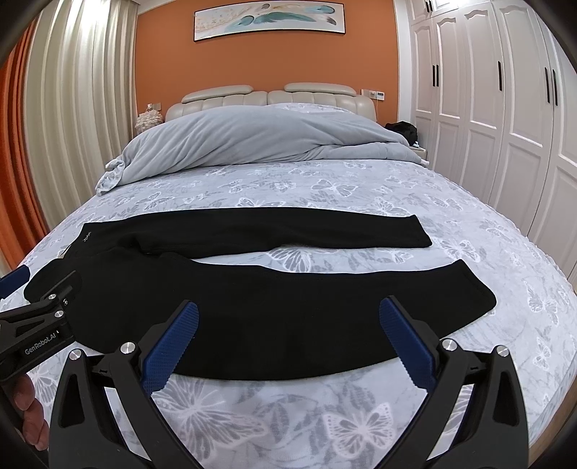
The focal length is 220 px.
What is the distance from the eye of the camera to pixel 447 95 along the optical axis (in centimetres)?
121.5

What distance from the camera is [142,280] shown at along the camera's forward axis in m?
0.31

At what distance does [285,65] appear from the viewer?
1.60m

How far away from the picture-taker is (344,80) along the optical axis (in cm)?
169.4

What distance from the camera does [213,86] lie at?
166.9cm

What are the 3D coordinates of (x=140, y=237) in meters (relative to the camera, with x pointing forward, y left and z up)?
(0.366, 0.285, -0.007)

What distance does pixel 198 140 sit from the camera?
2.793 feet

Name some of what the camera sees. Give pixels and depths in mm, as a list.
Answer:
- dark bag [402,130]: 1760 mm

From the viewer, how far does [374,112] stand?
163.5cm

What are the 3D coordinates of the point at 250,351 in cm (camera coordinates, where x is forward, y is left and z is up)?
(22.4, 4.1, -13.3)

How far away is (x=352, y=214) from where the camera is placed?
49.5 cm

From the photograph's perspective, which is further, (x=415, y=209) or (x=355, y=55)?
(x=355, y=55)

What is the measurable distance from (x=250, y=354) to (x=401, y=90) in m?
2.53

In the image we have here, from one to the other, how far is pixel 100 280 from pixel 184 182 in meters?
0.59

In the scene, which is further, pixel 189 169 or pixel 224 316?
pixel 189 169

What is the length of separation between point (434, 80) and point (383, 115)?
27.56 inches

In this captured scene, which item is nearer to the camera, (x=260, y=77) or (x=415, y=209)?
(x=415, y=209)

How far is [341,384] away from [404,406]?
77 millimetres
